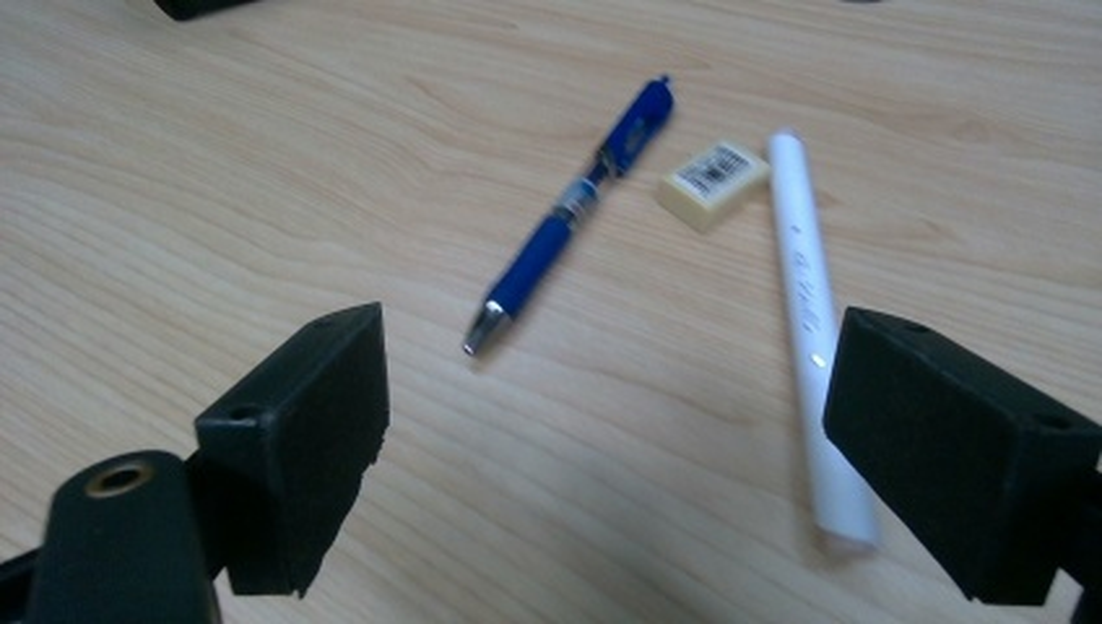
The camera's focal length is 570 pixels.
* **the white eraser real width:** 2 cm.
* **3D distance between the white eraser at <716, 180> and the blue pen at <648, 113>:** 5 cm.
